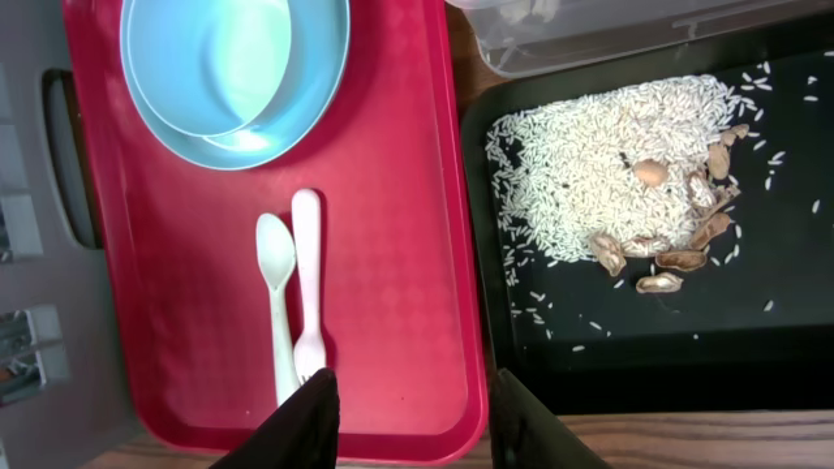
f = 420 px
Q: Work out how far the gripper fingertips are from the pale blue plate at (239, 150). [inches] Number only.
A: 10.6
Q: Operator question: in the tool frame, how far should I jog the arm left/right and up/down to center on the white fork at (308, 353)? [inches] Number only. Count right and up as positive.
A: (-3.1, -5.5)
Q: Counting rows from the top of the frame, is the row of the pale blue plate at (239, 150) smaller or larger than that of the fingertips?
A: smaller
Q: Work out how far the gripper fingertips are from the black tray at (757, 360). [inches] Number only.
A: 9.8
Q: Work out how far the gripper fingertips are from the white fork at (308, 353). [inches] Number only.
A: 9.3
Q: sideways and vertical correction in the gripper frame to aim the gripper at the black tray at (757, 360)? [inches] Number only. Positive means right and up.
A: (7.8, -3.8)
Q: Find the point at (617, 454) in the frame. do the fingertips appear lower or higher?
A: higher
